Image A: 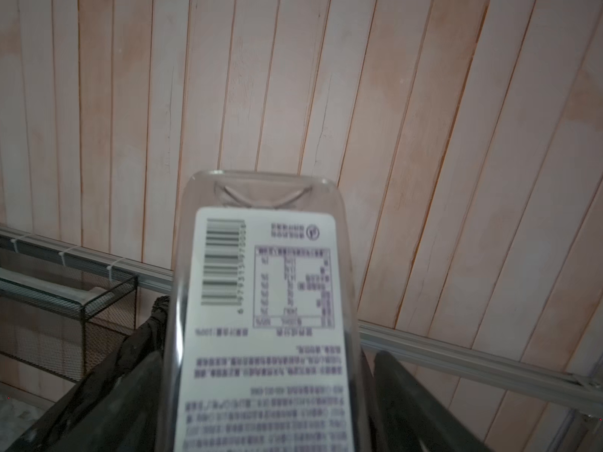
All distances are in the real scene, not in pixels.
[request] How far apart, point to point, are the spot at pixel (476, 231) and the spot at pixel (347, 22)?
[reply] 14 in.
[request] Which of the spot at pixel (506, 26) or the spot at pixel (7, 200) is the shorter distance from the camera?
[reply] The spot at pixel (506, 26).
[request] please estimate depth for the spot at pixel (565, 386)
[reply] 16 in.
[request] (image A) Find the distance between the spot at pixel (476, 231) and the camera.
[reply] 16 in.
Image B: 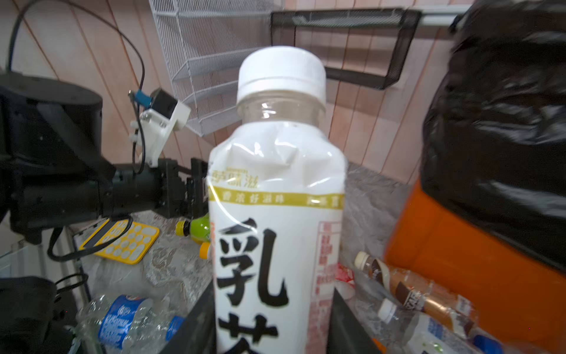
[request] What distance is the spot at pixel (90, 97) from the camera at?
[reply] 7 in.
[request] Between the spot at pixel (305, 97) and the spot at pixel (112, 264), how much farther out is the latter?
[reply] 13 in.
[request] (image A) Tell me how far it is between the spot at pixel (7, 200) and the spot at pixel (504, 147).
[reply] 36 in.
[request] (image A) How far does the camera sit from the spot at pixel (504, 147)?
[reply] 15 in.
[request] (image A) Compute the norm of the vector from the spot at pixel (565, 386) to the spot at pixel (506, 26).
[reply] 18 in.
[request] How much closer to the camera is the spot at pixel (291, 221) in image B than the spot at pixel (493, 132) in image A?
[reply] 13 in.
